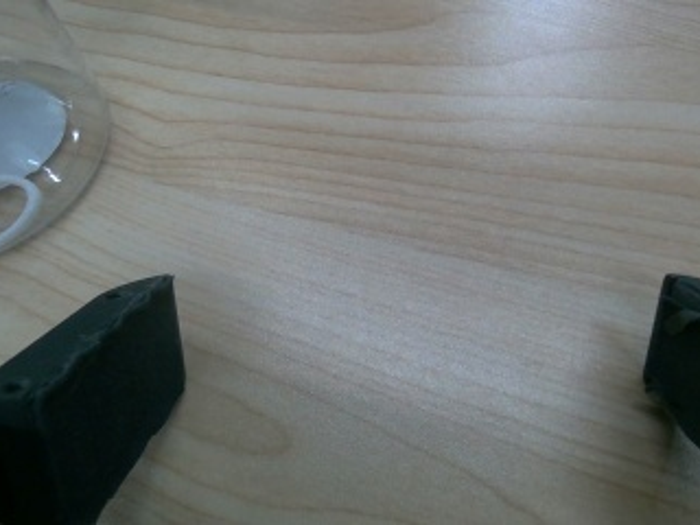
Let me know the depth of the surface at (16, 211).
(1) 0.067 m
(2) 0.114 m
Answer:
2
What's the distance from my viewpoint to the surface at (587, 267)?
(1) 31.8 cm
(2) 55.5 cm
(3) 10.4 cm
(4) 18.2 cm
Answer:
3
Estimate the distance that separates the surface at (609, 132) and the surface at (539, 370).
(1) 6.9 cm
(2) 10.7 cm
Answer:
1
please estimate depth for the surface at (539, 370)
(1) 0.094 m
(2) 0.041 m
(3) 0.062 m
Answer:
1
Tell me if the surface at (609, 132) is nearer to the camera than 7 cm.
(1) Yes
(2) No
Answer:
2
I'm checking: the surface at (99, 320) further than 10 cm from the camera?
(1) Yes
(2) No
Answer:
2
